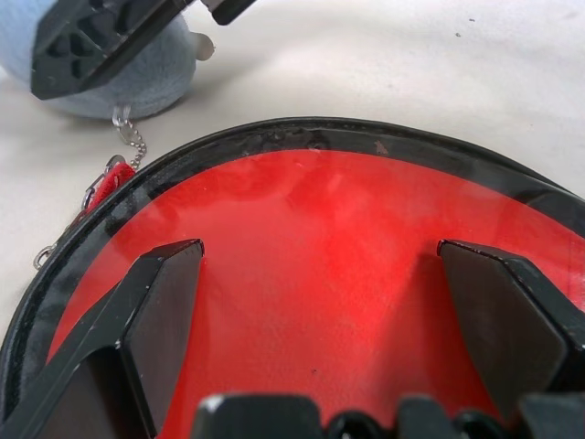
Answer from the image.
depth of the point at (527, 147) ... 15.6 cm
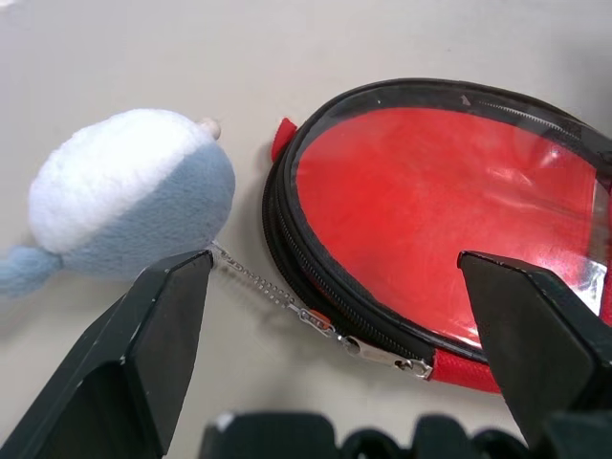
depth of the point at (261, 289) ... 16.6 cm
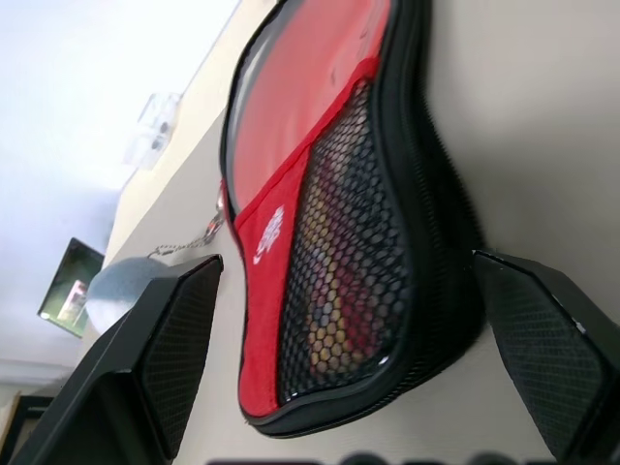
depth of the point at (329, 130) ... 15.7 cm
